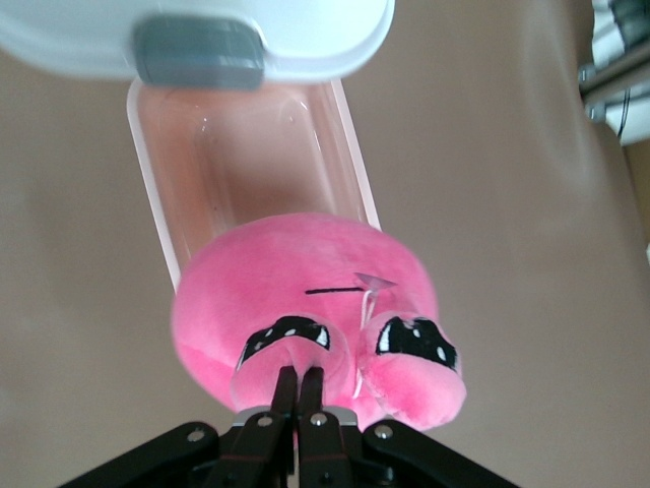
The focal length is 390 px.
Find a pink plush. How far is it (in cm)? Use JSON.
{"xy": [299, 290], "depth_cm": 19.6}
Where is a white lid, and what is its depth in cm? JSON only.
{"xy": [315, 40], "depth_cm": 25.7}
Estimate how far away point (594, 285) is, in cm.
59.6
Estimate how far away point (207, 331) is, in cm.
19.3
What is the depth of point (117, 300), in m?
0.566
